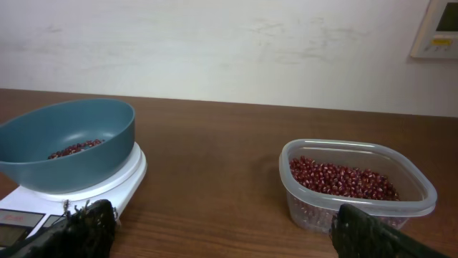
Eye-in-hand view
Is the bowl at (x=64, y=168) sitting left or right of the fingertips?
Left
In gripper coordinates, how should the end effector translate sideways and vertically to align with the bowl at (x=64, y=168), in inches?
Left 6.8 in / down 2.7 in
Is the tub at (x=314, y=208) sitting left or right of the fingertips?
Right
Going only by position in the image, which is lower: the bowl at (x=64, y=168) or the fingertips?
The fingertips
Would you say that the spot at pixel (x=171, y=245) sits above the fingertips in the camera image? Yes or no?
No
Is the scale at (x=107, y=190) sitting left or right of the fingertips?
Left
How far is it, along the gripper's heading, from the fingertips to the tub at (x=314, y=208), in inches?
4.7 in
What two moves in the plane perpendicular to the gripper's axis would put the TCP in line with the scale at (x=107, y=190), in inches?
Left 6.1 in / down 4.9 in
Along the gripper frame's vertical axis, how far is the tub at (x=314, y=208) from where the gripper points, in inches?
Down 4.3 in
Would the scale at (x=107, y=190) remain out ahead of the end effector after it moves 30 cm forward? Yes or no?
No
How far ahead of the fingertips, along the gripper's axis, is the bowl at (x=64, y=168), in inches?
5.2 in
